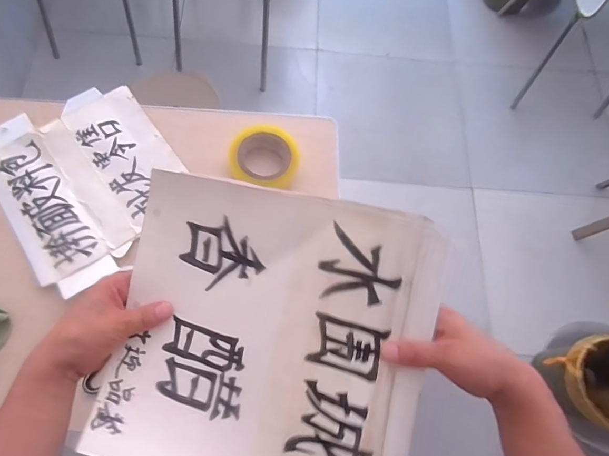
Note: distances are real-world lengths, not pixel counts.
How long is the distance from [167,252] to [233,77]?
1.376 m

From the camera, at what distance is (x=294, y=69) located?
5.525ft

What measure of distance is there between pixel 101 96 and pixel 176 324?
1.748ft

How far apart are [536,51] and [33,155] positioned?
191.3 cm

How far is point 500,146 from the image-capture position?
1.820 meters

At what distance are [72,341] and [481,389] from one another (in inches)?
14.28

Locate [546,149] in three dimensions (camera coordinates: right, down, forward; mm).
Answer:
(978, -327, 1810)

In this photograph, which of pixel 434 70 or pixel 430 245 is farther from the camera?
pixel 434 70

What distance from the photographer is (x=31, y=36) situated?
146.5 cm

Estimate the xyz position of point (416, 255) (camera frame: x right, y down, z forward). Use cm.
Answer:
(9.9, 2.5, 39.2)

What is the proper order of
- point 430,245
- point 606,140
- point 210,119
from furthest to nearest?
point 606,140, point 210,119, point 430,245

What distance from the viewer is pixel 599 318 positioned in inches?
67.64

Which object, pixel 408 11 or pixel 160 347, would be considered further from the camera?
pixel 408 11

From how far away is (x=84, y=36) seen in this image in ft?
4.971

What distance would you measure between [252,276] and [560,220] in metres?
1.741

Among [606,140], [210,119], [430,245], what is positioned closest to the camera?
[430,245]

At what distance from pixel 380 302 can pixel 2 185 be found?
650 mm

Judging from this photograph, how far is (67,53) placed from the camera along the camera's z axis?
153.8 centimetres

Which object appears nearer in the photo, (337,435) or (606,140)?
(337,435)

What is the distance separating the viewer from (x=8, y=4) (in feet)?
4.428

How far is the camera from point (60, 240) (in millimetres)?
633

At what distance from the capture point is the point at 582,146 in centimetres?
178.8

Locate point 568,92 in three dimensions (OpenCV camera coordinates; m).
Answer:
(1.035, -0.546, 1.754)
